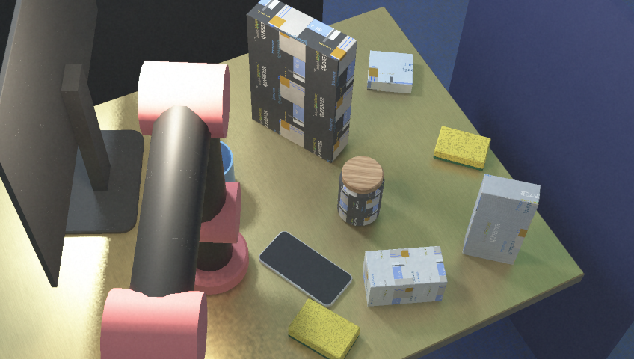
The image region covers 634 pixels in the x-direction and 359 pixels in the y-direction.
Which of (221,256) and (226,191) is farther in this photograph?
(221,256)

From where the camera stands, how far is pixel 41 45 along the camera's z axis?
4.073ft

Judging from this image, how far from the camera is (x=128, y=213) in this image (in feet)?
5.053

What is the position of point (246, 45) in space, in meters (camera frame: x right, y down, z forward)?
(-0.174, -0.329, 2.197)

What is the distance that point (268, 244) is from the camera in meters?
1.524

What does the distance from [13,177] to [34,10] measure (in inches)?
9.85

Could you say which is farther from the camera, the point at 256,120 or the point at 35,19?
the point at 256,120

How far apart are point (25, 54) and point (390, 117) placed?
743 millimetres

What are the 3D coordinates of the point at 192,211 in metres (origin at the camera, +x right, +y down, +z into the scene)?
(-0.144, 0.037, 1.032)

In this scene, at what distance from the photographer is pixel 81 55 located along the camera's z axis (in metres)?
1.490

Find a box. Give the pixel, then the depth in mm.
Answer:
(501,218), 1412 mm

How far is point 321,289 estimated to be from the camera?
146.8 cm

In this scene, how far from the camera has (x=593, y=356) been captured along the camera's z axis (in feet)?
6.790

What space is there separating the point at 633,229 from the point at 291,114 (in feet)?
2.341

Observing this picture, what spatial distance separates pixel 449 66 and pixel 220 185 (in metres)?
1.797

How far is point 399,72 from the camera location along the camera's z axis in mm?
1719

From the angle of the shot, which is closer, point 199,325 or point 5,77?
point 199,325

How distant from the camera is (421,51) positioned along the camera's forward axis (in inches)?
116.77
